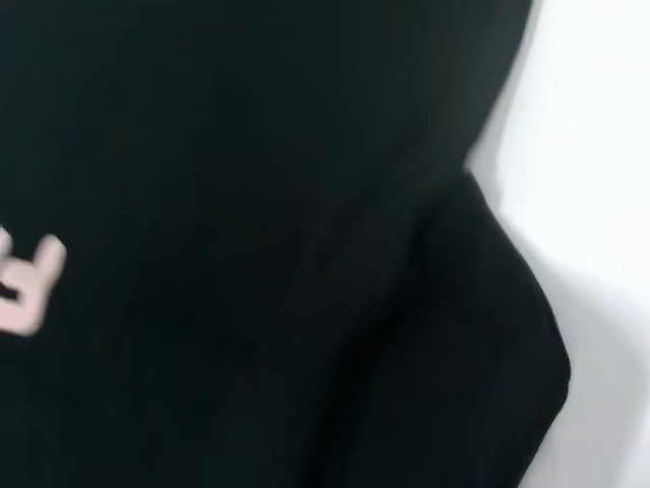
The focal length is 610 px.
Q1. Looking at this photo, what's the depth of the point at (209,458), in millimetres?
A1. 269 mm

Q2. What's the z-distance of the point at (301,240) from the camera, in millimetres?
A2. 277 mm

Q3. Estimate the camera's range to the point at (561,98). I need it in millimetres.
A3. 262 mm

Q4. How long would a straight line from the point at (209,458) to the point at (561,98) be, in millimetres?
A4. 215 mm

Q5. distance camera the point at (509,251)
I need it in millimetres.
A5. 247 mm

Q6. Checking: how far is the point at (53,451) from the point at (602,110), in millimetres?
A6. 286 mm

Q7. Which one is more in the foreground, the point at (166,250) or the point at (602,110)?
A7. the point at (602,110)

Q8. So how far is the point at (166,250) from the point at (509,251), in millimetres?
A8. 158 mm

